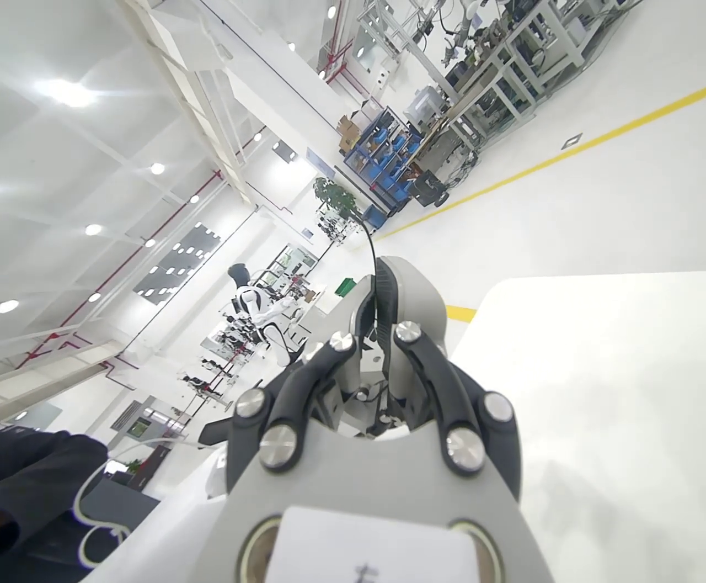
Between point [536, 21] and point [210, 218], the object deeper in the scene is point [210, 218].
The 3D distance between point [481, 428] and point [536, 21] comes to 4.17 m.
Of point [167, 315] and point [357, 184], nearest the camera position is point [357, 184].
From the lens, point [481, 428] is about 0.07 m away.
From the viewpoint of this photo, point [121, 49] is 3.42 m away.
